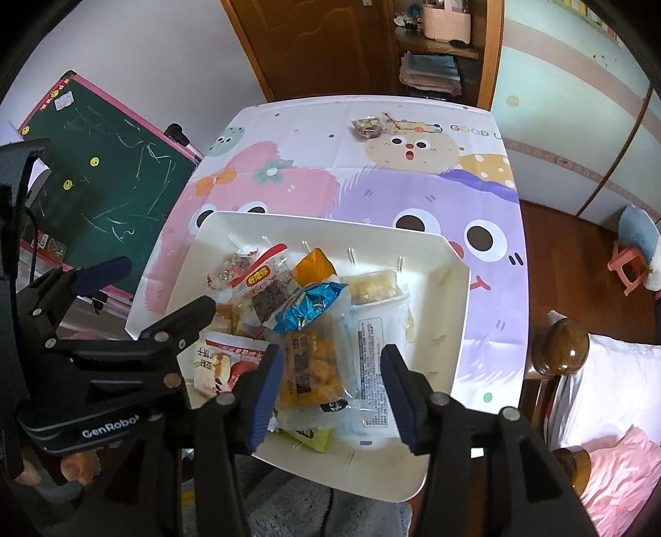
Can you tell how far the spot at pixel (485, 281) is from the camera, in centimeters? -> 27.8 cm
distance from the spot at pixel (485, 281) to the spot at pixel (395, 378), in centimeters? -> 25.2 cm
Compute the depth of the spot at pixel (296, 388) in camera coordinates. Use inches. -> 8.5 in
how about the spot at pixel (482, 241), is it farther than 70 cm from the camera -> No
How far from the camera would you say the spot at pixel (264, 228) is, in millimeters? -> 301 mm
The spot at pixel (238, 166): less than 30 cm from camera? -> No
